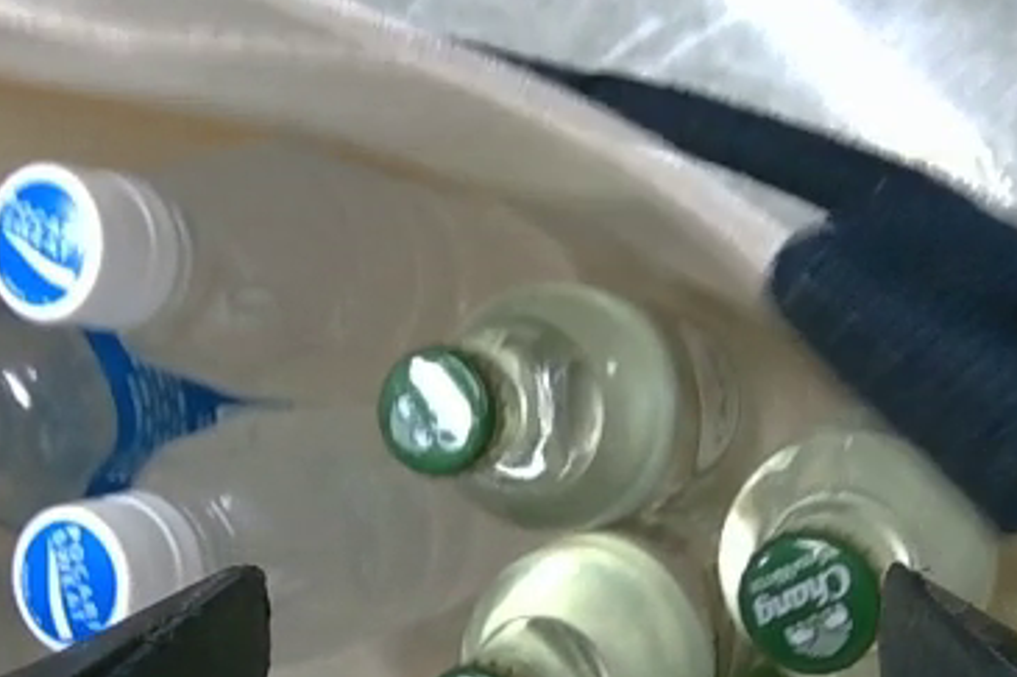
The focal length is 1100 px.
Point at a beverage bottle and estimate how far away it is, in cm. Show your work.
Pixel: (575, 408)
Endpoints: (513, 519), (610, 294)
Apparent size = √((610 - 513)² + (519 - 294)²) = 245 px
Real size ≈ 6.2 cm
Depth = focal length × real size / apparent size = 1100 × 6.2 / 245 = 27.8 cm
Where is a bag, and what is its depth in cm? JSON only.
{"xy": [135, 45], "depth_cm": 17.2}
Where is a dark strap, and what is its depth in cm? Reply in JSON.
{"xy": [990, 349], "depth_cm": 10.7}
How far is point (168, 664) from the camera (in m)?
0.117
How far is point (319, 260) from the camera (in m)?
0.257
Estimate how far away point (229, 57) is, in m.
0.167
